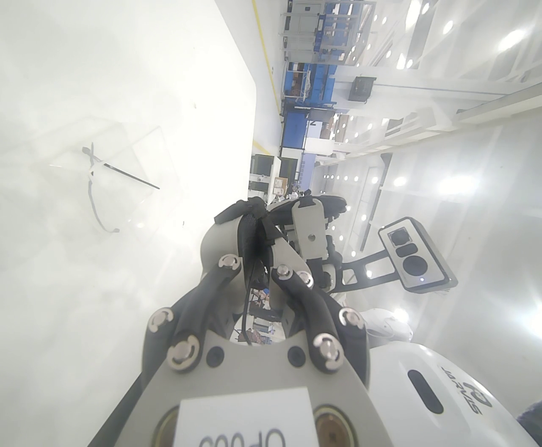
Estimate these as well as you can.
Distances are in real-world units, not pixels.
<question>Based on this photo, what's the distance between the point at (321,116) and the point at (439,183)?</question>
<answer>approx 324 centimeters</answer>
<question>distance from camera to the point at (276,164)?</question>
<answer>I'd estimate 227 centimeters.</answer>
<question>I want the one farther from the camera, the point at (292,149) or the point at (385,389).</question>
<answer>The point at (292,149) is further.</answer>
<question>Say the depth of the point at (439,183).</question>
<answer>The camera is 431 centimeters from the point at (439,183).</answer>
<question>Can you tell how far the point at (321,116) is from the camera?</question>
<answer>Close to 514 centimeters.</answer>
